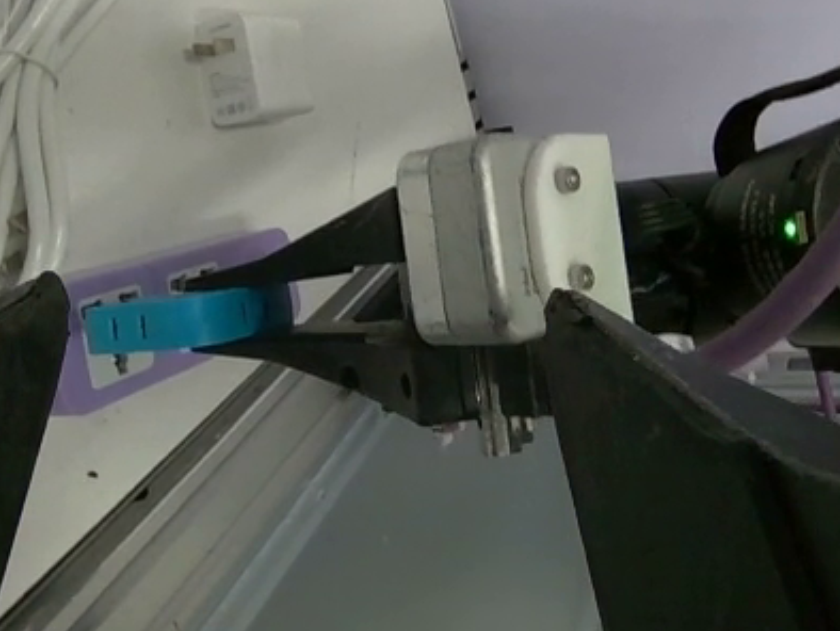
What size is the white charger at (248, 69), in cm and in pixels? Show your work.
Real size ≈ 5.4 cm
Opposite edges: (241, 14), (256, 121)
Size in pixels = √((256 - 241)² + (121 - 14)²) = 108 px
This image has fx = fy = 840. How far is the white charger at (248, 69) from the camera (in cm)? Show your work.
Distance from the camera = focal length · real size / size in pixels = 840 · 5.4 / 108 = 42.0 cm
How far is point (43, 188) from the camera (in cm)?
28.5
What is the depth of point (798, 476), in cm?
6.9
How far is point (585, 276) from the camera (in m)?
0.168
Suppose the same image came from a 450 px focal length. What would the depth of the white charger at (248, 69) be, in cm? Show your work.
Distance from the camera = focal length · real size / size in pixels = 450 · 5.4 / 108 = 22.5 cm
